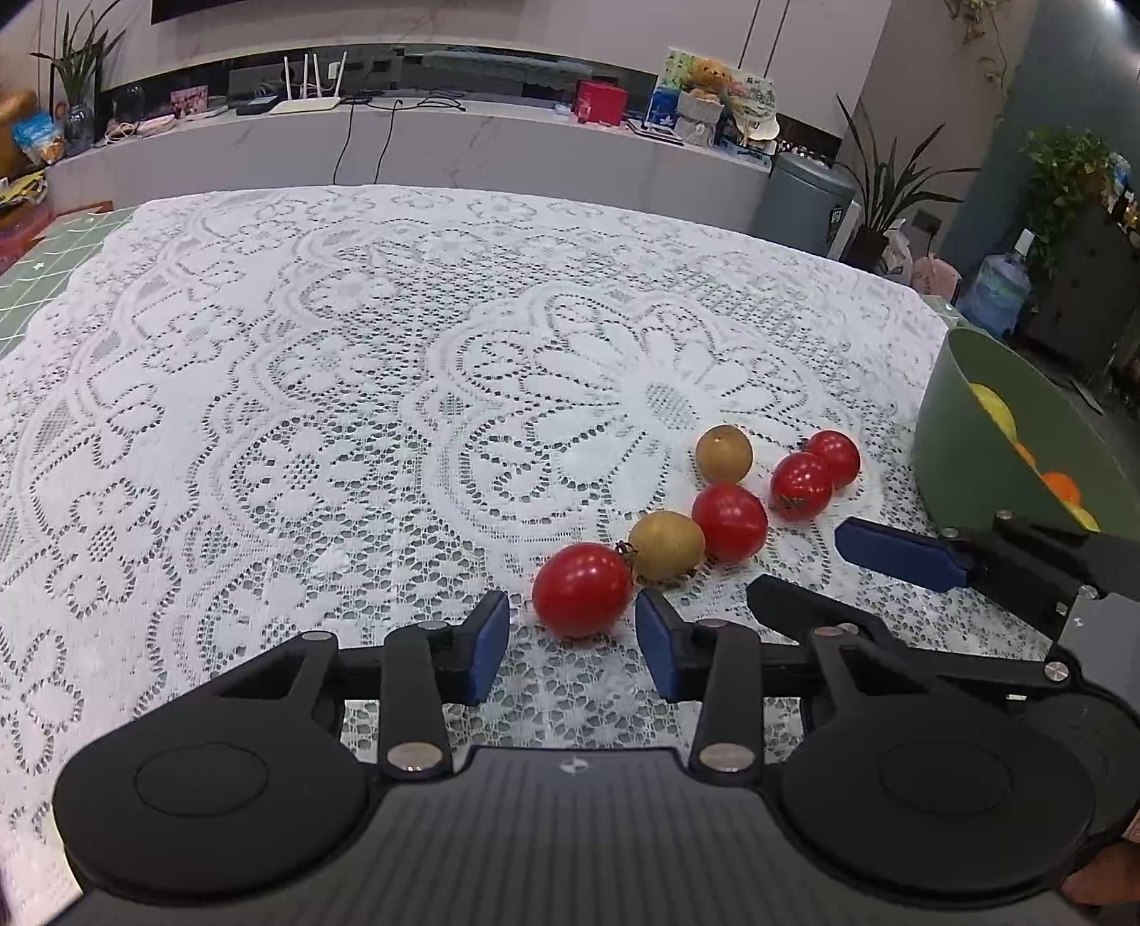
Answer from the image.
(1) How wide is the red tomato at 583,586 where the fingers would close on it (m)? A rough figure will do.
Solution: 0.03 meters
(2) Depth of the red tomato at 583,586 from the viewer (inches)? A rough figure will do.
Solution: 6 inches
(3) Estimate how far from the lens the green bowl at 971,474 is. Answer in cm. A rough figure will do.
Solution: 21 centimeters
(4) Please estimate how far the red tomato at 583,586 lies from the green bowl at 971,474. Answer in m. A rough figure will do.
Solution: 0.20 meters
